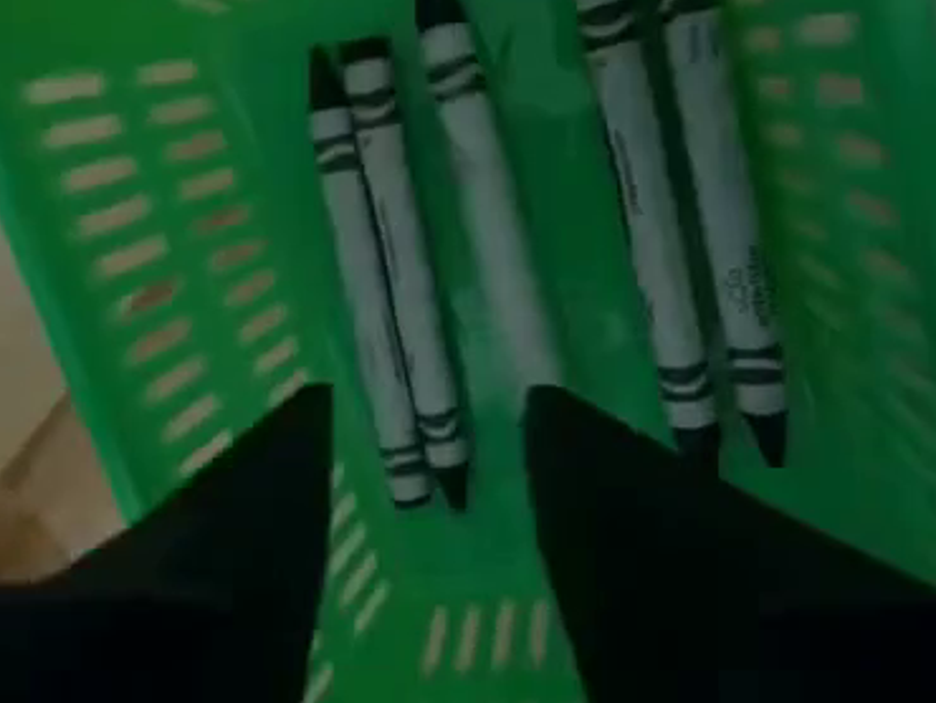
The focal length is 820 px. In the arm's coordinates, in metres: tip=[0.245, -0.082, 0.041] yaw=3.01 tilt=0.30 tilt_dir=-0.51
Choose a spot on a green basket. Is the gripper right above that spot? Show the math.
Green basket: at (132, 6)
Spot straight below the gripper: (484, 329)
Offset right in the image ≈ -0.055 m
Offset up in the image ≈ 0.057 m
Image right, in the arm's axes = (cos(yaw), sin(yaw)) = (cos(3.01), sin(3.01)) = (-0.991, 0.131)
Image up, in the arm's axes = (-sin(yaw), cos(yaw)) = (-0.131, -0.991)
Move = offset right * image right + offset up * image up = -0.055 * (-0.991, 0.131) + 0.057 * (-0.131, -0.991) = (0.047, -0.064) m
Target = tip + move = (0.245, -0.082) + (0.047, -0.064) = (0.292, -0.146) m
Distance to move = sqrt(0.047^2 + (-0.064)^2) = 0.079 m
Lined up (within 0.02 m)? 0.079 >= 0.02, so no
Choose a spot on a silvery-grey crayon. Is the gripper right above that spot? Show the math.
Silvery-grey crayon: at (363, 274)
Spot straight below the gripper: (484, 329)
Offset right in the image ≈ -0.023 m
Offset up in the image ≈ 0.010 m
Image right, in the arm's axes = (cos(yaw), sin(yaw)) = (cos(3.01), sin(3.01)) = (-0.991, 0.131)
Image up, in the arm's axes = (-sin(yaw), cos(yaw)) = (-0.131, -0.991)
Move = offset right * image right + offset up * image up = -0.023 * (-0.991, 0.131) + 0.010 * (-0.131, -0.991) = (0.021, -0.013) m
Target = tip + move = (0.245, -0.082) + (0.021, -0.013) = (0.266, -0.095) m
Distance to move = sqrt(0.021^2 + (-0.013)^2) = 0.025 m
Lined up (within 0.02 m)? 0.025 >= 0.02, so no
